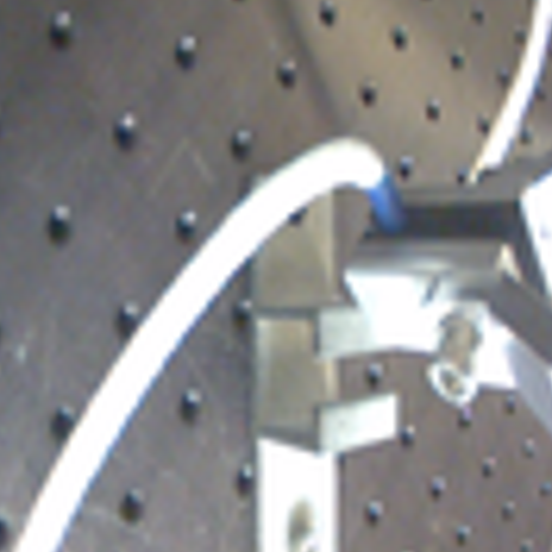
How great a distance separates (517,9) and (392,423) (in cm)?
17.5

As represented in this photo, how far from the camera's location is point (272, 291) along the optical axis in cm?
18.2

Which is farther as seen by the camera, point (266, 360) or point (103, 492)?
point (266, 360)

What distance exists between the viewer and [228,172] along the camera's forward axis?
176 millimetres

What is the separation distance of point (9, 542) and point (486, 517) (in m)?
0.190

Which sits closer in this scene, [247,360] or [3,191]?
[3,191]

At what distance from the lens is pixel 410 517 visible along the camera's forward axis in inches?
8.85

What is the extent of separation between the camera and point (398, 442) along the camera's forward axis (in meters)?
0.221

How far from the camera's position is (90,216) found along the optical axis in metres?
0.151

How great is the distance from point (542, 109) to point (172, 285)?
0.674 ft

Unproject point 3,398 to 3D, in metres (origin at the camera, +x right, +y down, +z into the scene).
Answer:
(-0.060, 0.020, 0.137)

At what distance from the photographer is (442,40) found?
0.239 metres

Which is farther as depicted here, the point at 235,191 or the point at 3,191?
the point at 235,191

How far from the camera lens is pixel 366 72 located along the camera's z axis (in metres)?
0.212

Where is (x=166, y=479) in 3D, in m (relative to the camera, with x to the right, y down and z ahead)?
(-0.027, 0.039, 0.163)

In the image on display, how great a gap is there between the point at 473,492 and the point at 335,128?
0.124 metres

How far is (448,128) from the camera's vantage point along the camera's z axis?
240 mm

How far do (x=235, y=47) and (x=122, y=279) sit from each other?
0.192ft

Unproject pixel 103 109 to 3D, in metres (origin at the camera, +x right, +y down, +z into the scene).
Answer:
(-0.041, -0.030, 0.153)

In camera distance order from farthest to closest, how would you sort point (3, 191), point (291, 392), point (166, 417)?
1. point (291, 392)
2. point (166, 417)
3. point (3, 191)

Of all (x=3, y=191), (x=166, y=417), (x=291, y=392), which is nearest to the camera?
(x=3, y=191)

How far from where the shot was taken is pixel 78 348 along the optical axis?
14.9 cm
